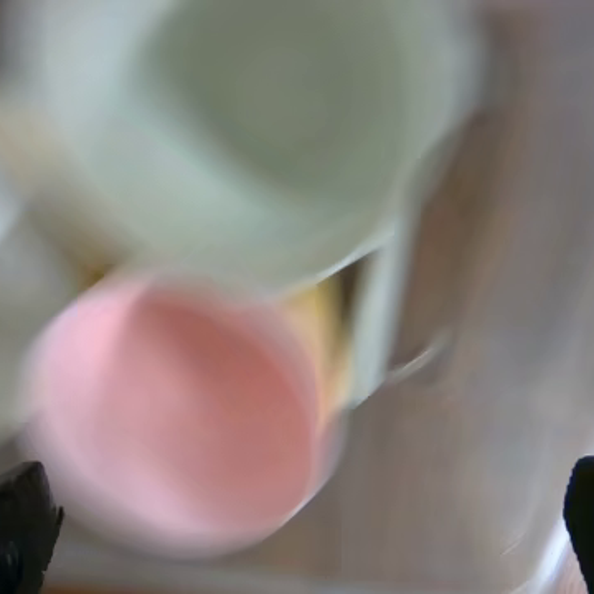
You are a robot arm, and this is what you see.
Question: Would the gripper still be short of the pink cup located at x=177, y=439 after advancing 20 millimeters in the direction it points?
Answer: yep

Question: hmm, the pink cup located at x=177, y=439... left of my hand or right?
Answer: left

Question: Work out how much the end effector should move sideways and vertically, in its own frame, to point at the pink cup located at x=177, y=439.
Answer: left: 35 millimeters, down: 21 millimeters

